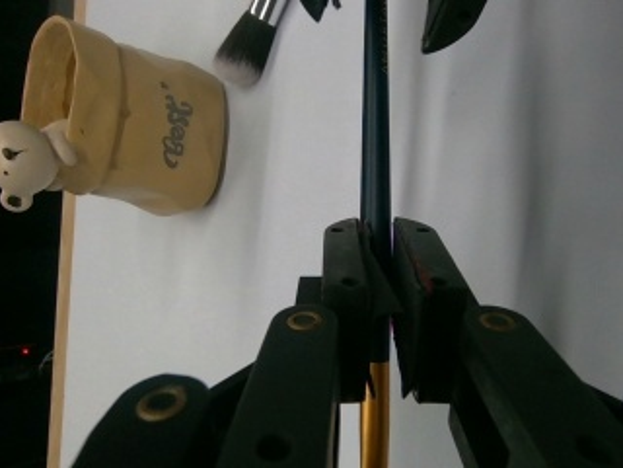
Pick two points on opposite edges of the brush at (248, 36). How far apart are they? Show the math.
Physical size ≈ 1.9 cm
Endpoints: (235, 30), (271, 48)
Size in pixels = √((271 − 235)² + (48 − 30)²) = 40 px
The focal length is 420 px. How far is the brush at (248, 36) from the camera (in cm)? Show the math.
Depth = focal length × physical size ÷ size in pixels = 420 × 1.9 ÷ 40 = 19.9 cm
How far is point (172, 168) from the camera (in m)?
0.20
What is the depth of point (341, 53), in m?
0.18
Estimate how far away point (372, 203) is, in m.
0.09
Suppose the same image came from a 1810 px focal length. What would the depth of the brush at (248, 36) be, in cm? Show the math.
Depth = focal length × physical size ÷ size in pixels = 1810 × 1.9 ÷ 40 = 86.0 cm
